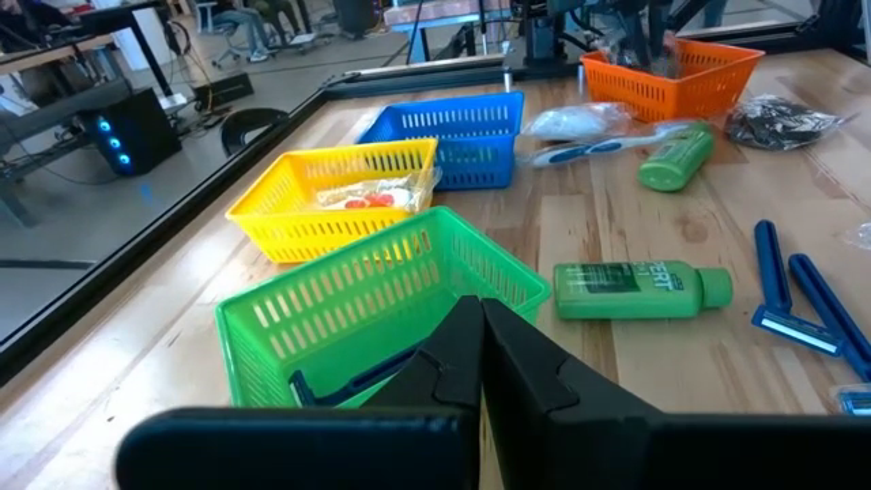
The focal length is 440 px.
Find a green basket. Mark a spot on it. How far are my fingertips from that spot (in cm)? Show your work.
Where the fingertips would meet: at (479, 327), depth ≈ 11.0 cm
Green basket: at (368, 306), depth ≈ 29.4 cm
Forward = object depth − fingertip depth = 29.4 − 11.0 = 18.4 cm
Right of the fingertips ≈ -5.7 cm
Down from the fingertips ≈ 1.9 cm
Straight-line distance = √(forward² + right² + down²) = √(18.4² + (-5.7)² + 1.9²) = 19.4 cm
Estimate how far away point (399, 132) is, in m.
0.512
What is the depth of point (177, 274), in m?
0.400
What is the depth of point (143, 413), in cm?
27.5
